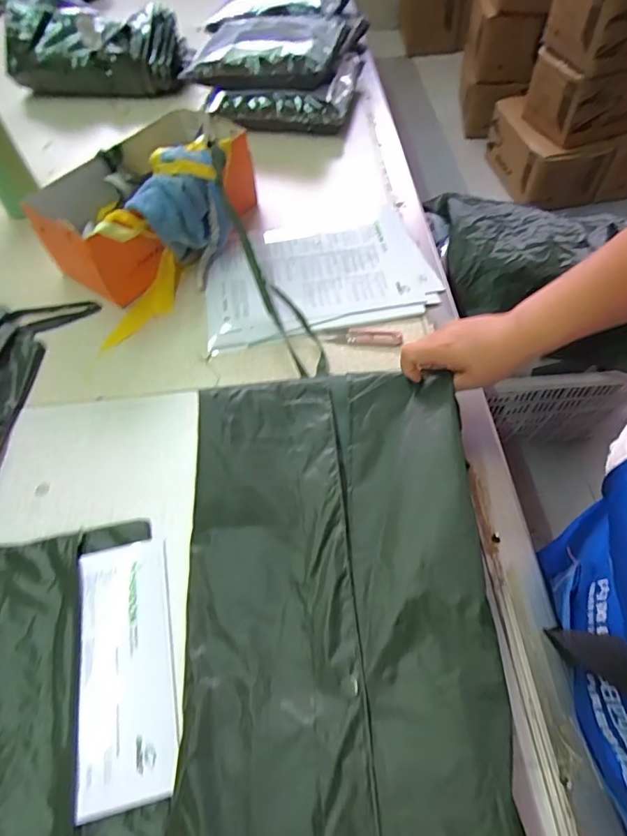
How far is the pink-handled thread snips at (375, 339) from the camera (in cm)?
60.4
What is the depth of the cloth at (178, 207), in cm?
65.1
